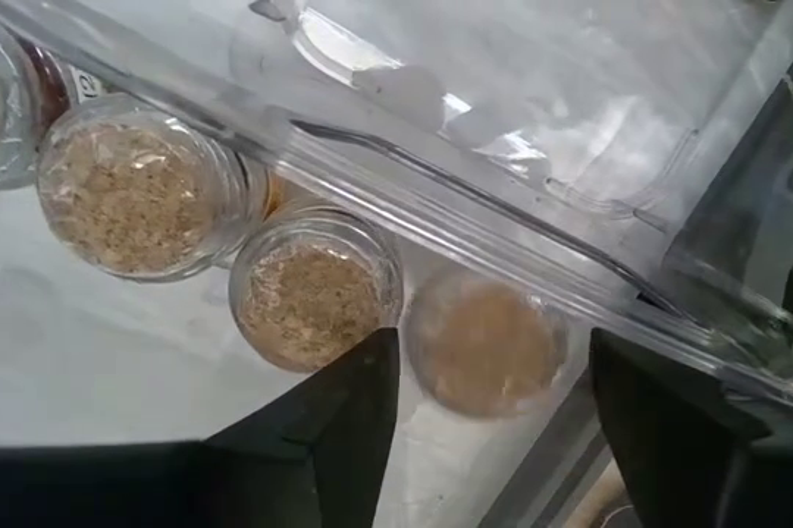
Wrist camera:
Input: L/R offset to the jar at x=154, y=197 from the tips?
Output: 2.7 in to the left
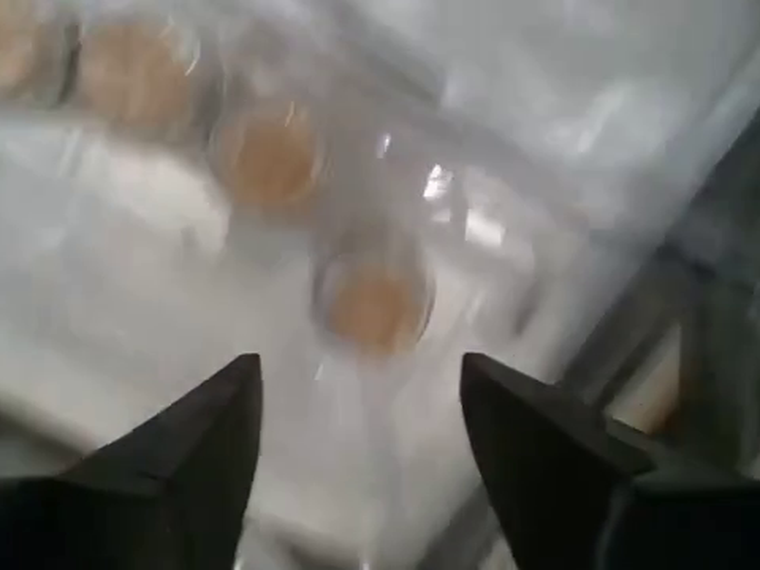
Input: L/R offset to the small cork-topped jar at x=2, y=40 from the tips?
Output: 3.7 in to the left
